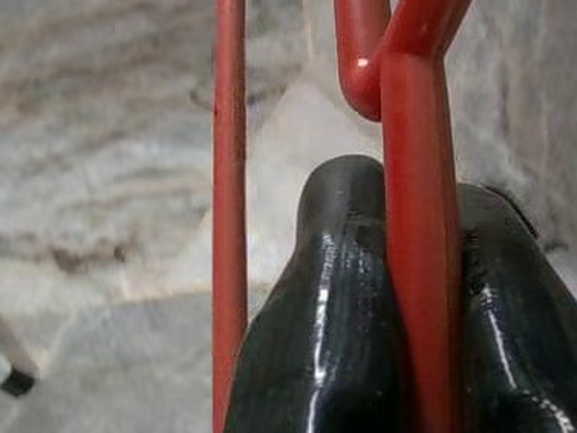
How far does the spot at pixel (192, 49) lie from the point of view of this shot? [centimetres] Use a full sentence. Judging by eye, the spot at pixel (192, 49) is 64.4cm from the camera.
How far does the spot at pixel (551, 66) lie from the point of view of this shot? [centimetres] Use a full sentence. Judging by eye, the spot at pixel (551, 66) is 57.9cm from the camera.
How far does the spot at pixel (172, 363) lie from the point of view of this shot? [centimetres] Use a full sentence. Judging by eye, the spot at pixel (172, 363) is 70.4cm from the camera.
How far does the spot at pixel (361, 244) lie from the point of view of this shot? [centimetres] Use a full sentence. Judging by eye, the spot at pixel (361, 244) is 6.7cm from the camera.
